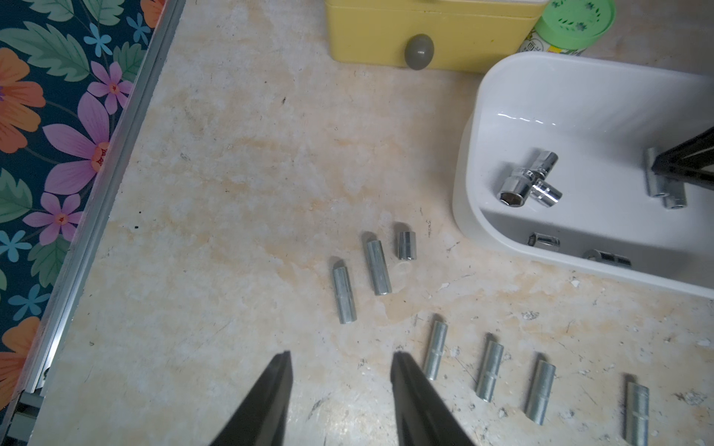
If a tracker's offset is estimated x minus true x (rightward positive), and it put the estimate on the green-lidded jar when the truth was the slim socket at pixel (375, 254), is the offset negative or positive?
positive
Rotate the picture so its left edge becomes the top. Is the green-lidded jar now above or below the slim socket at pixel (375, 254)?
below
